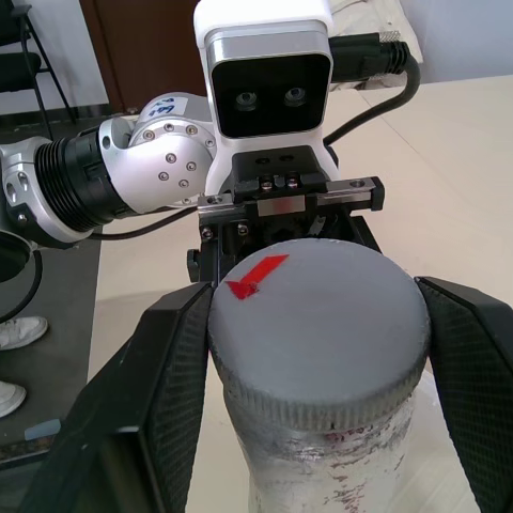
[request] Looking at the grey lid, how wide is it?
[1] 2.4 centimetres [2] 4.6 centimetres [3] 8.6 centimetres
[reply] [2] 4.6 centimetres
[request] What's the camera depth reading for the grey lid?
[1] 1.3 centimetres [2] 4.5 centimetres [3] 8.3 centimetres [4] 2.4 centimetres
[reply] [3] 8.3 centimetres
